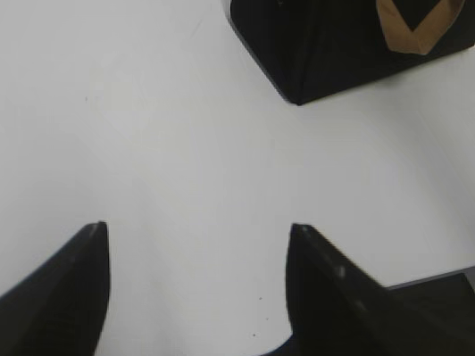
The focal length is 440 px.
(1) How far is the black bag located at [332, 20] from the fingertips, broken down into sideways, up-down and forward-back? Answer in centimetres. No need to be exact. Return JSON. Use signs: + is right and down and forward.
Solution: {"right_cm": 12, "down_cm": -3, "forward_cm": 29}
